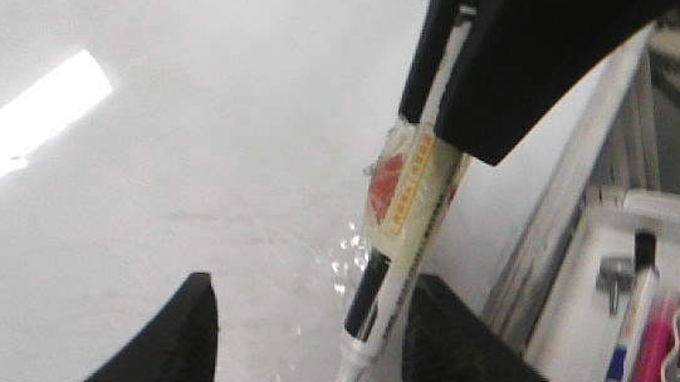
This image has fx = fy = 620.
The answer for where the whiteboard located at <161, 180> is vertically in the image relative to the marker located at <392, 280> is up.
Keeping the gripper fixed, to line up with it the marker located at <392, 280> would have to be pushed in this view to the left.
If the robot picked up the whiteboard located at <161, 180>, it would carry it to the marker located at <392, 280> by moving it to the right in the frame.
